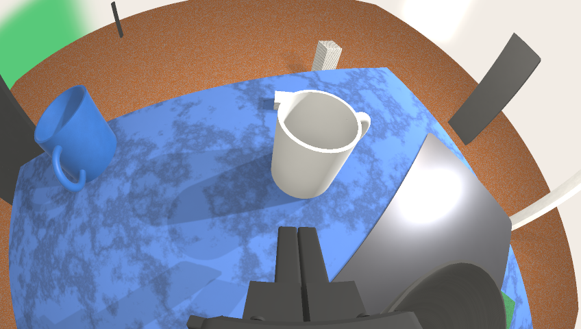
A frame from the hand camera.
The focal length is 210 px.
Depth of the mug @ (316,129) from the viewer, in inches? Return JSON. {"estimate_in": 9}
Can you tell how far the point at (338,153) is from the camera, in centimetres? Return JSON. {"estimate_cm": 14}
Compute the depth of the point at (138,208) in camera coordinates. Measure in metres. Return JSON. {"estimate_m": 0.18}
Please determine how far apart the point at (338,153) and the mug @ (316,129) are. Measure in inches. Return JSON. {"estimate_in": 3}
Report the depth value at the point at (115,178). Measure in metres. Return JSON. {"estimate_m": 0.19}
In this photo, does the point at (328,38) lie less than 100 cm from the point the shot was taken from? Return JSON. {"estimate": false}
